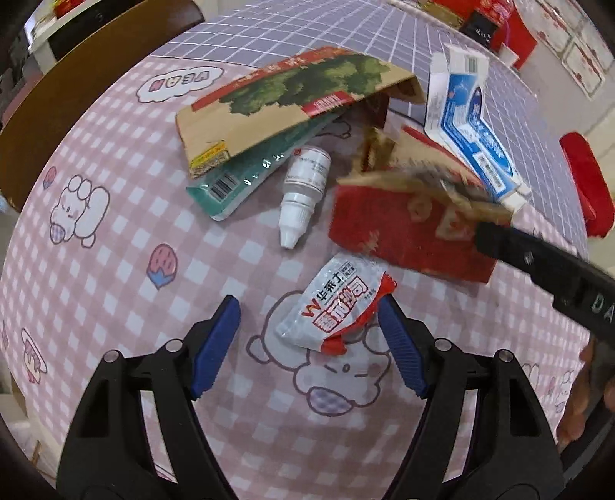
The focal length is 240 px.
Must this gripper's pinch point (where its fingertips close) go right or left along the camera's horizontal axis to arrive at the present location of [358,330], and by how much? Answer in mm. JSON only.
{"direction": "right", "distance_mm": 28}

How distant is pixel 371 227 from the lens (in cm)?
12.4

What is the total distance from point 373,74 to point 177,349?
18.4 centimetres

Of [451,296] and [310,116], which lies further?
[451,296]

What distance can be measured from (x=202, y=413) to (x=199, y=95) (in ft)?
0.800

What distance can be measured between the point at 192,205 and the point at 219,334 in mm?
86

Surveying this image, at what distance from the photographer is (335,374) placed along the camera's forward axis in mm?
116

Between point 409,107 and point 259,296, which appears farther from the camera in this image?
point 409,107

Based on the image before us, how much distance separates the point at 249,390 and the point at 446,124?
281mm

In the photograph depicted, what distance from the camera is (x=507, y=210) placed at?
0.350 feet

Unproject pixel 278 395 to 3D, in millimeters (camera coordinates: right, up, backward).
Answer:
(-17, -87, -108)

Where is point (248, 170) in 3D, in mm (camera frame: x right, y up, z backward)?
(-39, 43, -144)

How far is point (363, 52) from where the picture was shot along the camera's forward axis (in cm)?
23.6

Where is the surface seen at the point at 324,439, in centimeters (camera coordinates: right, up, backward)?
(0.8, -11.8, -10.1)

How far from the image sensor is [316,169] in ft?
0.428

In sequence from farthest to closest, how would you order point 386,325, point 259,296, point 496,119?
point 496,119
point 259,296
point 386,325

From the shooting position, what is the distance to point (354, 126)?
0.179 metres

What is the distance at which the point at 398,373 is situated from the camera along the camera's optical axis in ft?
0.392

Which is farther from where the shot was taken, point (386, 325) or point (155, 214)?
point (155, 214)

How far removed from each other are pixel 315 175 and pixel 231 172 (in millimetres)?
54

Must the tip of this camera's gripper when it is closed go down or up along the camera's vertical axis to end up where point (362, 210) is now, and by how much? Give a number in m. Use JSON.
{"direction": "up", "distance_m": 0.048}

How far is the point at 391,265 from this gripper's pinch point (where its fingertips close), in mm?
55

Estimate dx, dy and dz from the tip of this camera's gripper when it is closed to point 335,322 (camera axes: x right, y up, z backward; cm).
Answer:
(1.4, -1.0, 1.0)

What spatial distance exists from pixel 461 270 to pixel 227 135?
0.549 feet

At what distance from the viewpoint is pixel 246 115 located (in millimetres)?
123

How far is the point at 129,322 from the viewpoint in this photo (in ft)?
0.349

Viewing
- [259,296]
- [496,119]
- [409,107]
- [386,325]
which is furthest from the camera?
[496,119]
